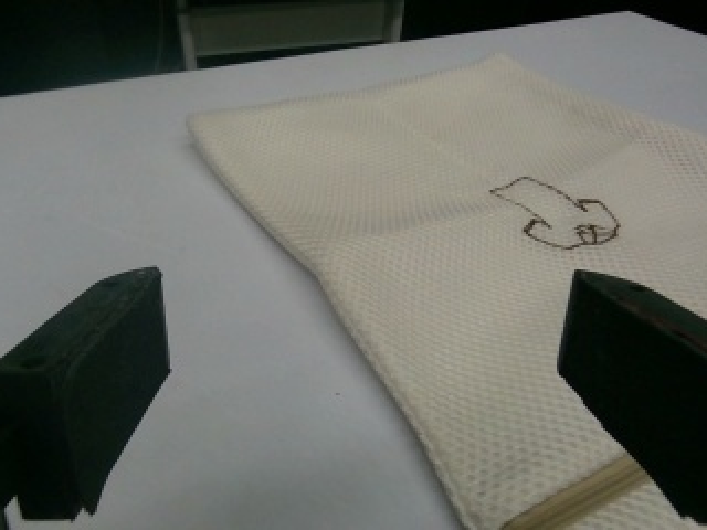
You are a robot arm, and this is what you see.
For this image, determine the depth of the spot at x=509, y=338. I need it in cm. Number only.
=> 20.9
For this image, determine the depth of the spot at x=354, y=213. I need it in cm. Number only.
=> 26.5
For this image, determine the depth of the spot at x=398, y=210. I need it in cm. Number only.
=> 26.9
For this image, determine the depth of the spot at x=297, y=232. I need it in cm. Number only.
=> 24.6
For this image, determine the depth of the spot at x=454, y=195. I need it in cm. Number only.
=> 28.3
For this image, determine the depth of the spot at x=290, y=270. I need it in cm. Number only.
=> 23.0
